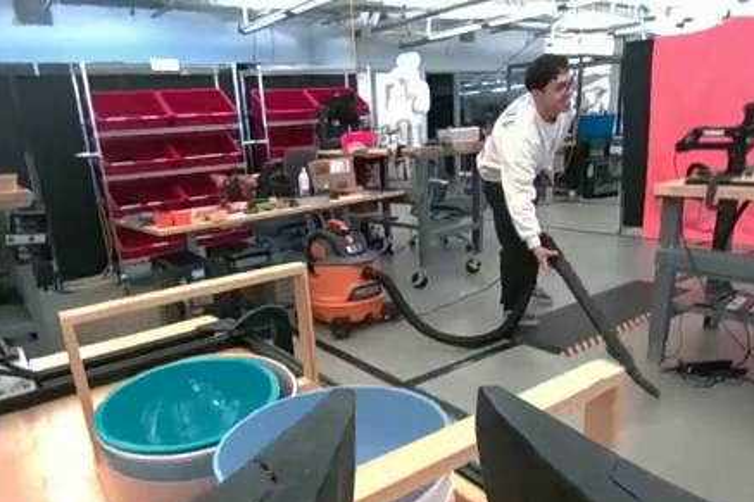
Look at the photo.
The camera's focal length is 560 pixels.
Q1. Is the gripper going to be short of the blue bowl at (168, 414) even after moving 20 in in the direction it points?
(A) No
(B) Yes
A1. A

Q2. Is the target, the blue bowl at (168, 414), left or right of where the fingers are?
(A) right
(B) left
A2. B

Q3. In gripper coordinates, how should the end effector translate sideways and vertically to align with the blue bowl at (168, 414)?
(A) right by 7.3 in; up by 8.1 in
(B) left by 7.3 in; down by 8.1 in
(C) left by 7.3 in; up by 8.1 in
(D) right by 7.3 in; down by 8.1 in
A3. B

